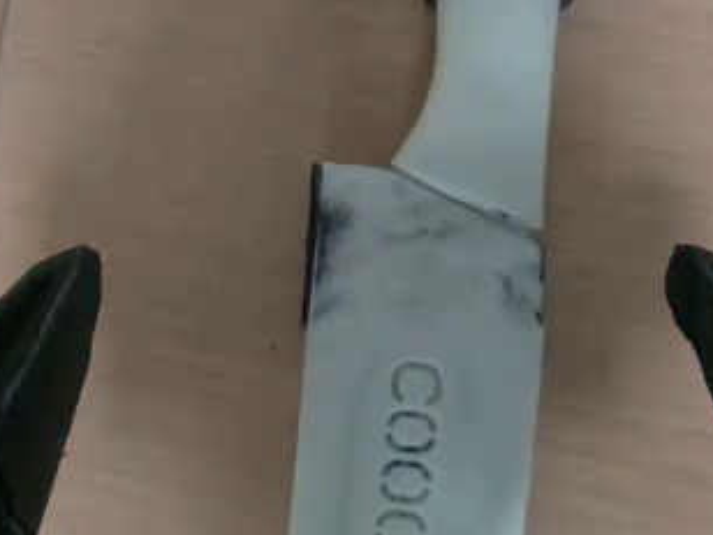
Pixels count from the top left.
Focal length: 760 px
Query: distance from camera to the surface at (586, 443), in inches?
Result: about 6.9 inches
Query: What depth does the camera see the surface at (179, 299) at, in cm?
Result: about 17.5 centimetres
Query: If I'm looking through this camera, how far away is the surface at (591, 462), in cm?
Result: about 17.5 centimetres
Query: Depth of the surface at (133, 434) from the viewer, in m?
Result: about 0.173 metres
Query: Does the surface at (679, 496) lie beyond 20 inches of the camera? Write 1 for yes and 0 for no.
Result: 0
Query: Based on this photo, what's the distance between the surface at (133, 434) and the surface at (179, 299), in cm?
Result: about 3.3 centimetres
